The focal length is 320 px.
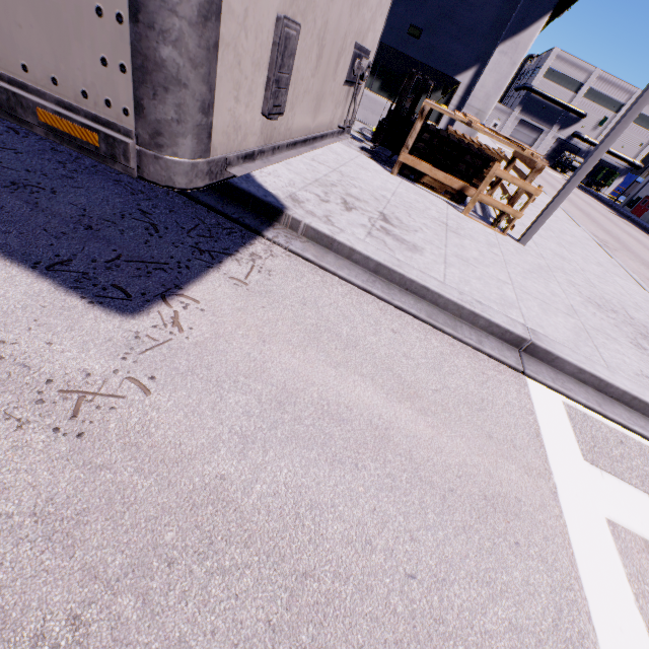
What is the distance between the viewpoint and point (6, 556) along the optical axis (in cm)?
139

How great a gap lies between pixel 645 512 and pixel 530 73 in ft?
293

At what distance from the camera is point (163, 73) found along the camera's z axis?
39.4 inches

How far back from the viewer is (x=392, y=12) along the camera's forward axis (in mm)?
11352

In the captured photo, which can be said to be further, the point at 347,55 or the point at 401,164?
the point at 401,164

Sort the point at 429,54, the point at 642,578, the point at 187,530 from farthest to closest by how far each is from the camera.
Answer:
the point at 429,54 → the point at 642,578 → the point at 187,530

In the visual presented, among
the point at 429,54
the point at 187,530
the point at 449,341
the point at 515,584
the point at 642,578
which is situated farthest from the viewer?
the point at 429,54

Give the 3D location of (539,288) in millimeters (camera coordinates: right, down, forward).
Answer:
(3857, -644, 5809)

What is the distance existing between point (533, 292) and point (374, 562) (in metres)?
5.26

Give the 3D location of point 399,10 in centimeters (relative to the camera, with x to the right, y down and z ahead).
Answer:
(259, -1090, 1127)

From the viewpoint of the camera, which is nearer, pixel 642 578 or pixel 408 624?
pixel 408 624

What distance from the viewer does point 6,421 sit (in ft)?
5.68

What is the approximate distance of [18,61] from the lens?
111 cm

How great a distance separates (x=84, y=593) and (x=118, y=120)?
1.90 metres

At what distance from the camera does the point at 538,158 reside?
682 centimetres

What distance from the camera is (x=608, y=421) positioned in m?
3.95

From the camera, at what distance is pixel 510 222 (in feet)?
24.7

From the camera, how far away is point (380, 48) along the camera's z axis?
12.1 meters

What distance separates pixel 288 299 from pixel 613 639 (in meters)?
3.43

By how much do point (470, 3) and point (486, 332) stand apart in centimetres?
1271

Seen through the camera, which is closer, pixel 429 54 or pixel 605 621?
pixel 605 621

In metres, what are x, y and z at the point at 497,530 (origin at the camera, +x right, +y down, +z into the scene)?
(1.24, 1.48, 2.33)

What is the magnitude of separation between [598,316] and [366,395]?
5.58 meters
